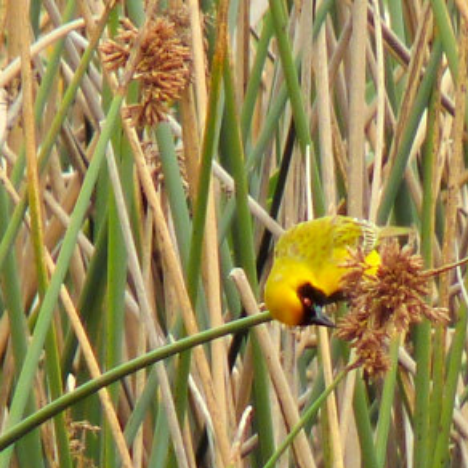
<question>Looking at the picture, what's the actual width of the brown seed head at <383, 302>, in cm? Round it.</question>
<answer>around 8 cm</answer>
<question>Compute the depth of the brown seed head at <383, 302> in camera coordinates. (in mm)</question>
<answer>around 1299 mm</answer>
